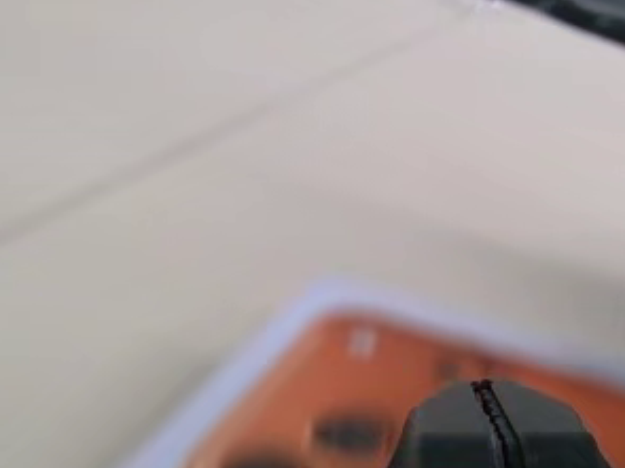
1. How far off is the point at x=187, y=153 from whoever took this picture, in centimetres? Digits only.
31.2
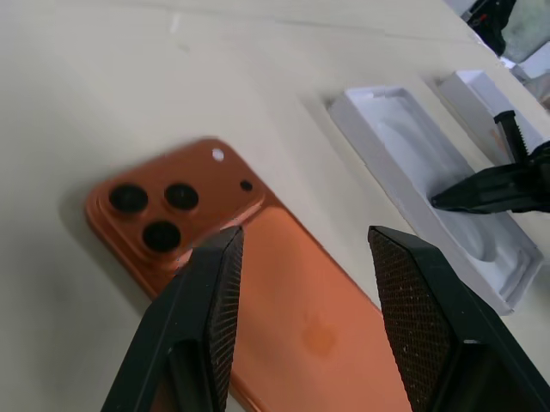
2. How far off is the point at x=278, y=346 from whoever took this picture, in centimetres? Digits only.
12.9
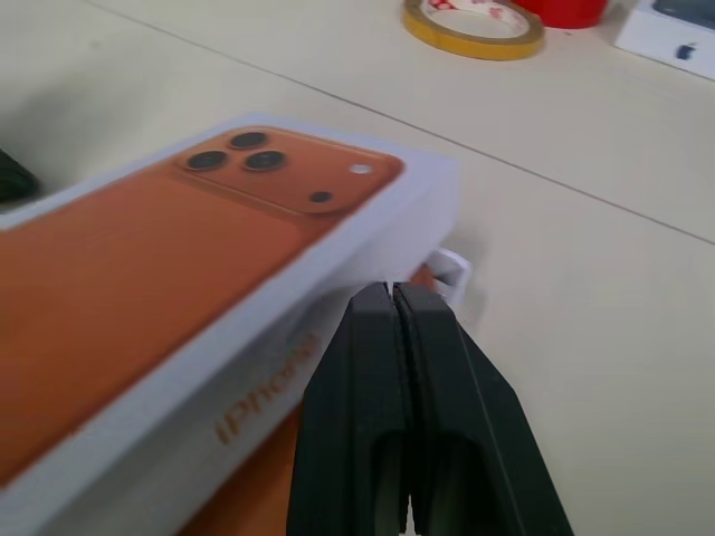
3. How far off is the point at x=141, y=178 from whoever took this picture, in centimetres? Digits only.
14.0
